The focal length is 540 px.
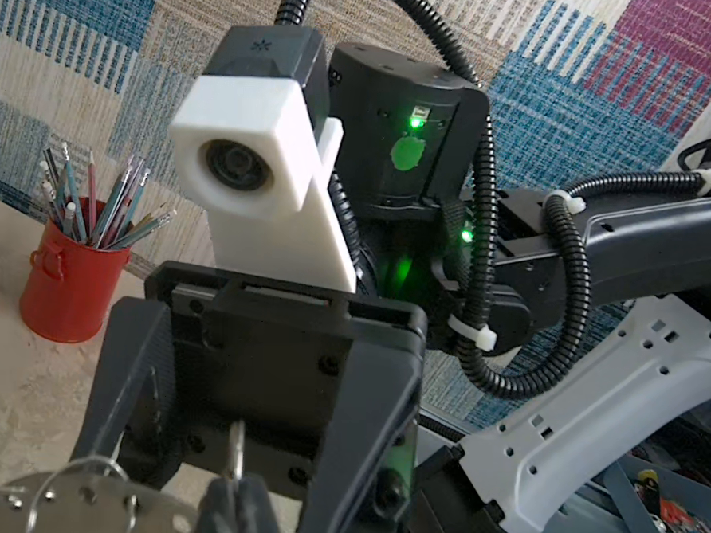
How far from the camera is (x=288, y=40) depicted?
5.61 inches

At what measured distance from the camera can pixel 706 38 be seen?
644mm

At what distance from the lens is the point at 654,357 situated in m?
0.44

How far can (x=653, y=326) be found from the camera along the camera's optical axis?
0.45 m

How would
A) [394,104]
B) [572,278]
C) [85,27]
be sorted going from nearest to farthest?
[394,104], [572,278], [85,27]

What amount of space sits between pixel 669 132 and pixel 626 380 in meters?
0.36

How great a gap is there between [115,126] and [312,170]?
2.009ft

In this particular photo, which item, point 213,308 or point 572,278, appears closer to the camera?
point 213,308

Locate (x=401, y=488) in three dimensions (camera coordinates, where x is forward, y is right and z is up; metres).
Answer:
(0.175, 0.011, -0.060)

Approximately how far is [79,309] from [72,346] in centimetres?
4.2

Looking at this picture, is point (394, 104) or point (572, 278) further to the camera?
point (572, 278)

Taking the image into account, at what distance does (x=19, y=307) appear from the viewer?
51.9 cm

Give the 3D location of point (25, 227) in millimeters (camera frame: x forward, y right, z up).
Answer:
(620, -427, 44)

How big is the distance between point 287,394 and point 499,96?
0.55m

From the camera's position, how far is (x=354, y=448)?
0.15m

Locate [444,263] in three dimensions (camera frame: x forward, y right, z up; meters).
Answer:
(0.265, 0.037, 0.003)

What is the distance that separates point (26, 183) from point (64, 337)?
30.0 cm

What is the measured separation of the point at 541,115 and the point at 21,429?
0.62m

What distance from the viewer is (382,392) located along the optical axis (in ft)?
0.52

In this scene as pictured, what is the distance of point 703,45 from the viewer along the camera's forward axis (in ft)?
2.12

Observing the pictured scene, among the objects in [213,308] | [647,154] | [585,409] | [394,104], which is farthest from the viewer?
[647,154]

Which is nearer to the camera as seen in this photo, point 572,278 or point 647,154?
point 572,278

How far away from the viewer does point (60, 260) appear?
47.5cm
